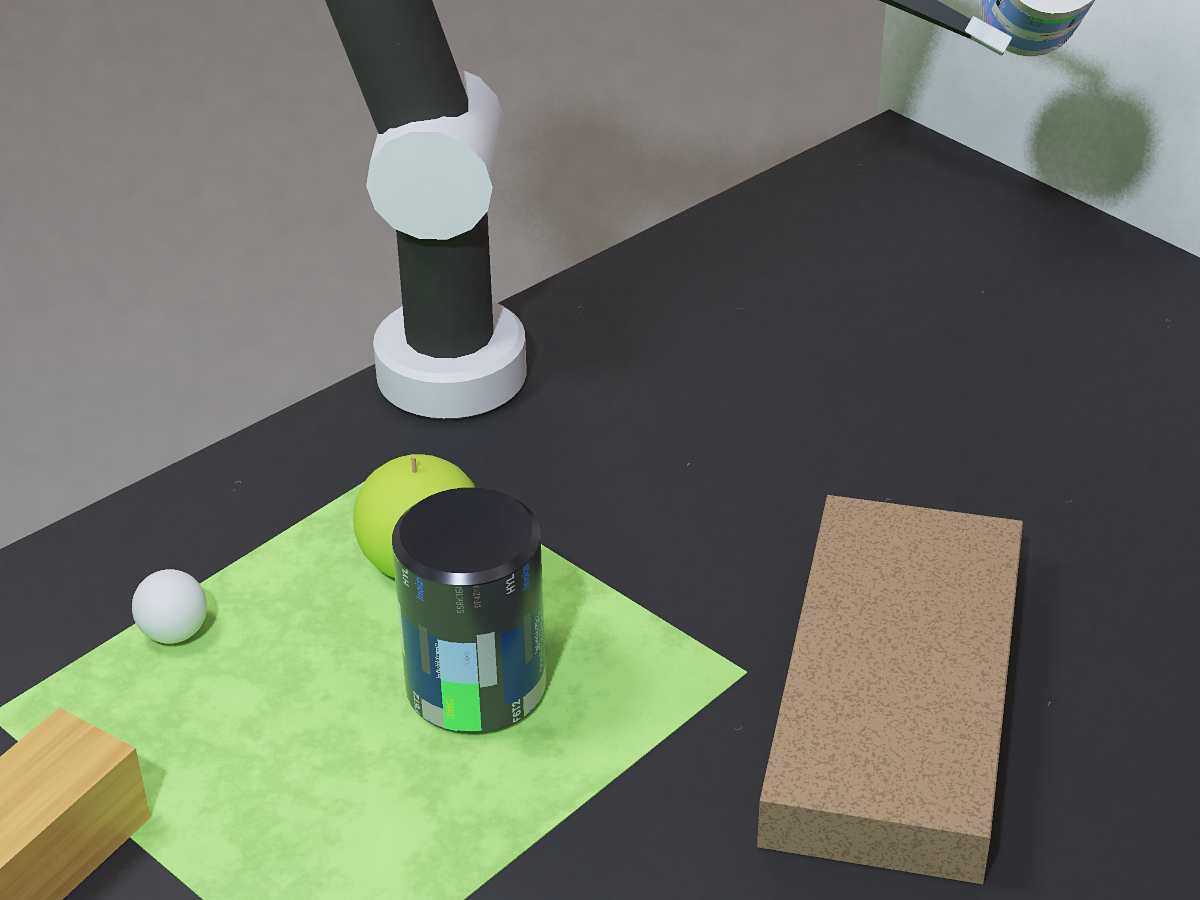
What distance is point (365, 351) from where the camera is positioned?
8.021ft

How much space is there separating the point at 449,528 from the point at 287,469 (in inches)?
9.65

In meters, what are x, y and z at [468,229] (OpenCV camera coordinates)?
(-0.076, -0.128, 1.203)

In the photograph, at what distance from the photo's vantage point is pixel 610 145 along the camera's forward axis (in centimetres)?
281.8

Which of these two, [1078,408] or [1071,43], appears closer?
[1078,408]

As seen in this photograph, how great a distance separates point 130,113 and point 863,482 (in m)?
1.92

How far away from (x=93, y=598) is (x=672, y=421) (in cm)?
36.3

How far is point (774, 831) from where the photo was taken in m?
1.00

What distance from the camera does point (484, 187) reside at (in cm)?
118.5

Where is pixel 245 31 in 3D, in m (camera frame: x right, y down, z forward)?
(-0.528, -0.623, 3.095)

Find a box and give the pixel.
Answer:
(896, 691)

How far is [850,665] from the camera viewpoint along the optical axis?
1.06 meters

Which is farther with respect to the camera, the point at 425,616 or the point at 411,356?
the point at 411,356

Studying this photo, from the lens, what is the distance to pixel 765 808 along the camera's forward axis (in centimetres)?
99.3

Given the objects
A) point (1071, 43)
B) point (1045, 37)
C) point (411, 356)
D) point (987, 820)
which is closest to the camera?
point (987, 820)

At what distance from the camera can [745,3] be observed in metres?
3.15

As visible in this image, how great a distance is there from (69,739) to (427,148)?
0.39m

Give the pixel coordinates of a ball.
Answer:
[169, 606]

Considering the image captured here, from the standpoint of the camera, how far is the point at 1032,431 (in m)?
1.27
